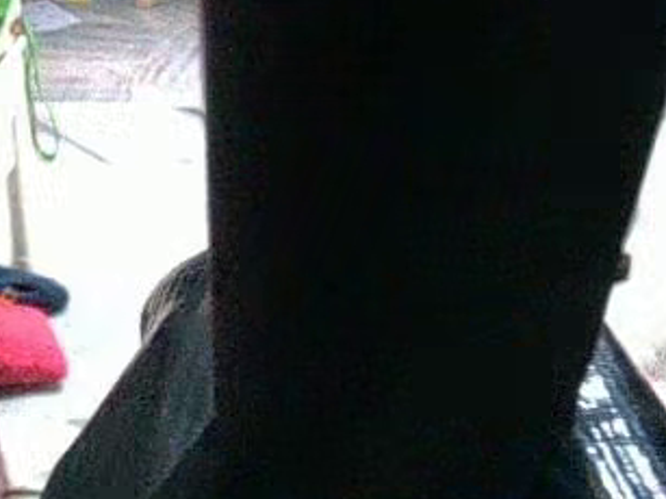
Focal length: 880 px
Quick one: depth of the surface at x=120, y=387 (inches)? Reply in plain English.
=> 2.8in.
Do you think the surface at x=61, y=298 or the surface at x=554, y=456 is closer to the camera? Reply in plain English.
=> Closer: the surface at x=554, y=456
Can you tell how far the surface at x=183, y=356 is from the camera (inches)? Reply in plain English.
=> Maybe 2.8in.
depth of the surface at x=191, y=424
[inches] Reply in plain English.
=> The camera is 2.5in from the surface at x=191, y=424.
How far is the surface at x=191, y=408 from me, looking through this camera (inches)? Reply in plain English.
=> That's 2.6in.
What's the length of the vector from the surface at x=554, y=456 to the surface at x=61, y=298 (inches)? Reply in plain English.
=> That's roughly 49.2in.
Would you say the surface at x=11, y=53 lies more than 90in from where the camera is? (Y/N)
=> N
